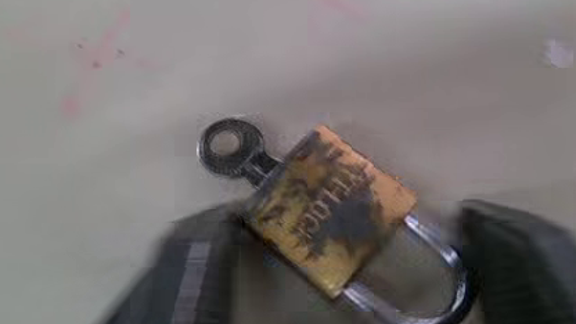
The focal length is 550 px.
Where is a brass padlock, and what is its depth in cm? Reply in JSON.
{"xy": [324, 207], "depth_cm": 9.7}
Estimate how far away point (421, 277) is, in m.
0.096
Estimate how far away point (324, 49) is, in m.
0.115
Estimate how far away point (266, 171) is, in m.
0.103
